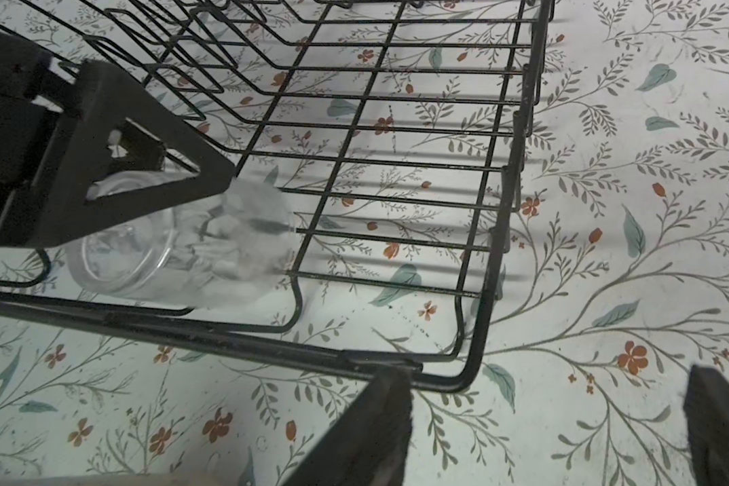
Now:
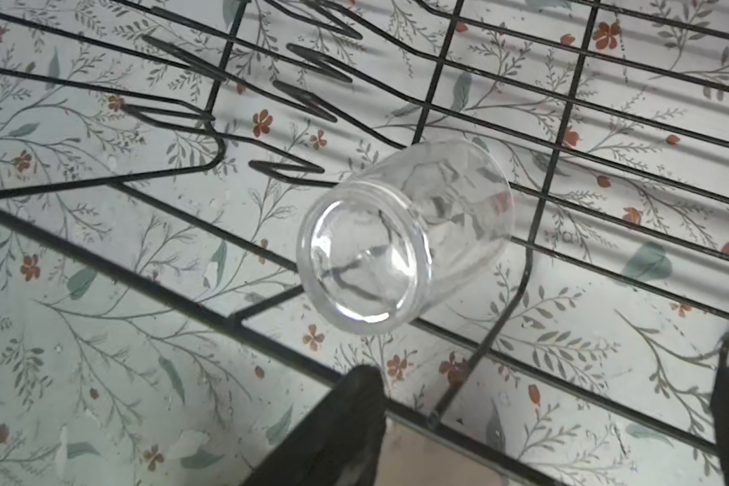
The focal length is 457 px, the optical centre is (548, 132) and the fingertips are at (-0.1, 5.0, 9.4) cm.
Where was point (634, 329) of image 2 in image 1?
[387, 342]
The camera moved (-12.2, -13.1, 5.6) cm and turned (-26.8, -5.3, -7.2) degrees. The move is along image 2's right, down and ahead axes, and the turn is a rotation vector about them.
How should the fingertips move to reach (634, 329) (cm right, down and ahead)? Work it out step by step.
In image 1: (387, 342)
Lens distortion: small
With the camera's turn undone = (387, 342) rotated by (26.8, 5.3, 7.2) degrees = (435, 97)
Disparity in y = 97 - 329 = -232 px
Pixels from centre = 97 - 132 = -35 px
Depth = (focal length * move down - pixels from centre * move ahead) / disparity = (457 * (-13.1) - (-35) * 5.6) / (-232) = (-5986.7 - (-196)) / (-232) = -5790.7 / (-232) = 25.0 cm
Right of the camera ≈ 4.7 cm
Down from the camera ≈ 10.1 cm
Offset = (right, down, depth) - fingertips = (4.7, 10.1, 25.0) - (-0.1, 5.0, 9.4) = (4.8, 5.1, 15.6) cm
Is that point where the fingertips would close? no
